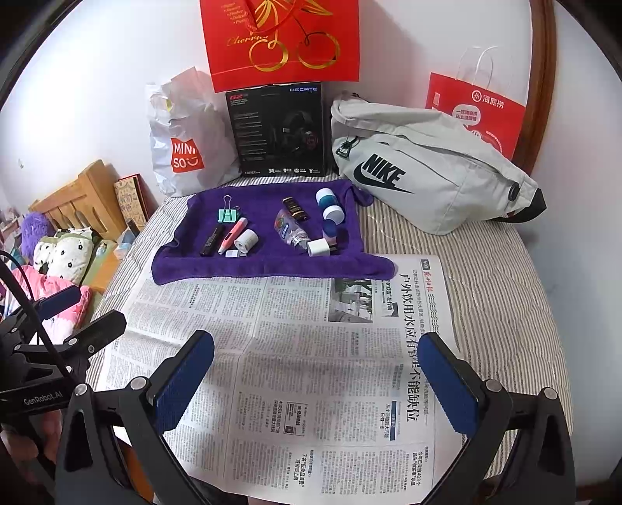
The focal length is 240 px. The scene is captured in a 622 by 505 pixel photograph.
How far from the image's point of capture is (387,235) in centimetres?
41.3

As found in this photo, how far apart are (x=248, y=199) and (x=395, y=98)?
42.2 centimetres

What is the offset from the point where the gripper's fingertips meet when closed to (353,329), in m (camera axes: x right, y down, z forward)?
(0.048, 0.049, 0.172)

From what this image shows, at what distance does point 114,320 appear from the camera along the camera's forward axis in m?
0.113

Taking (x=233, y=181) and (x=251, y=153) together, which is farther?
(x=233, y=181)

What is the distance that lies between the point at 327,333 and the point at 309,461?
164mm

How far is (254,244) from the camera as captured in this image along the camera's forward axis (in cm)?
40.3

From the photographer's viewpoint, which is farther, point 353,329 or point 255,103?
point 255,103

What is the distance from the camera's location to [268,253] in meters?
0.389

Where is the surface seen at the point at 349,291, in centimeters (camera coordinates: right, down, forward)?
(4.7, 3.9, 34.1)

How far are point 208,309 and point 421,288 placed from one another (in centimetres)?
32.0

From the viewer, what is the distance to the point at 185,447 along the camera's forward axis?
0.627 feet

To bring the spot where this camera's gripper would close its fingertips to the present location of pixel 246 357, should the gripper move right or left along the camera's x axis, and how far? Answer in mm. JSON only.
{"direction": "left", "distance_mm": 88}

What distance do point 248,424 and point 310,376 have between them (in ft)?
0.310

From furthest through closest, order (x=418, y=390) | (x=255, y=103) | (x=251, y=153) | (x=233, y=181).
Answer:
(x=233, y=181)
(x=251, y=153)
(x=255, y=103)
(x=418, y=390)

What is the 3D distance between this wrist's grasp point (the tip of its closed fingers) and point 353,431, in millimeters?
176

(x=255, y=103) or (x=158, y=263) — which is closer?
(x=158, y=263)

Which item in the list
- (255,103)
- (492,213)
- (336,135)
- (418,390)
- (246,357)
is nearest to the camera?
(418,390)

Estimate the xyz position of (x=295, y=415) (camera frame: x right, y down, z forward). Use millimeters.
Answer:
(-23, 168, 228)

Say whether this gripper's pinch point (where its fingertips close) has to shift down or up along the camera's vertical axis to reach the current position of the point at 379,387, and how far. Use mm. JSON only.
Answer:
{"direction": "down", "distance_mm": 106}

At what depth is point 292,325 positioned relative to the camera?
1.021 ft

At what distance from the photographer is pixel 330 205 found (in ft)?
1.368

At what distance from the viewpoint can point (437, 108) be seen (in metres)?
0.369

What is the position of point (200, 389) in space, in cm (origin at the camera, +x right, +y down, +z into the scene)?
(-14.5, 15.6, 24.2)

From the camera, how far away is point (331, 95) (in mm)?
459

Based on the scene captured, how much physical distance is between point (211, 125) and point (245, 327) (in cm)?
43.0

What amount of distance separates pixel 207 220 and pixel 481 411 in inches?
20.30
